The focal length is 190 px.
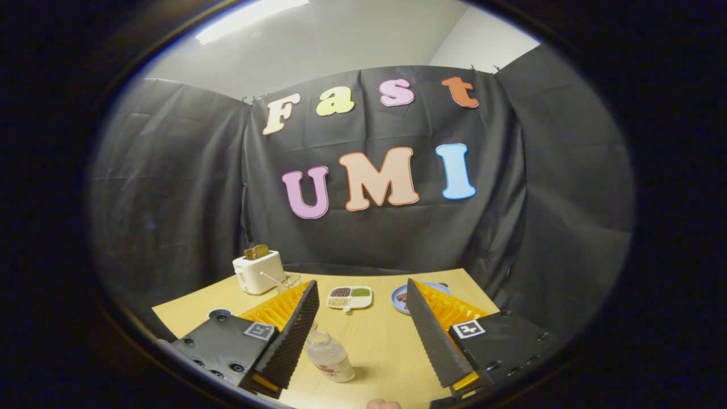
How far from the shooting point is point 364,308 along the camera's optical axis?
20.38 inches

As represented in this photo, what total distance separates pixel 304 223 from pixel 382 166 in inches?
21.71

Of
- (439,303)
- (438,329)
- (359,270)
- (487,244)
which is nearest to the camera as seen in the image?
(438,329)

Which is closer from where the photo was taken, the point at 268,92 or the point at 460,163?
the point at 460,163

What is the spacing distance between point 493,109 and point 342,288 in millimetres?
1272

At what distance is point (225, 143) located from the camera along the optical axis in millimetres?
928

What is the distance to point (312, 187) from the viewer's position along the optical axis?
970 millimetres

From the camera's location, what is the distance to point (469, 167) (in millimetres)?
786

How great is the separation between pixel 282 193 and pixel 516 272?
56.29 inches

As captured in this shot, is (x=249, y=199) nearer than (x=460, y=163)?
No

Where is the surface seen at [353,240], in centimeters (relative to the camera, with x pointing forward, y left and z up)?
(93.9, 7.4, -16.8)

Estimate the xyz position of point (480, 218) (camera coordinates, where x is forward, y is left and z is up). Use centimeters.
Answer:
(77.5, -53.5, -3.9)

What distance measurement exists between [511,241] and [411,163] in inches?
27.29

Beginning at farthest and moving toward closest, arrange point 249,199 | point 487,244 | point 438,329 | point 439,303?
point 249,199
point 487,244
point 439,303
point 438,329

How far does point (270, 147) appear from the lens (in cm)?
102.7

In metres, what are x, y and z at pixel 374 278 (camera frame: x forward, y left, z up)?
(0.720, -0.025, -0.314)

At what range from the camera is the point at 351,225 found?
933 mm

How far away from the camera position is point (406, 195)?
0.857m

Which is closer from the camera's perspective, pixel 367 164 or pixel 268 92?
pixel 367 164

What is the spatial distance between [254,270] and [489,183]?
1.130 m

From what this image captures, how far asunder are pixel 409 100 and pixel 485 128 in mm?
450

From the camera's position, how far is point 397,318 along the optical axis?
1.490 ft

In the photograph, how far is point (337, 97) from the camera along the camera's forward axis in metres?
0.902
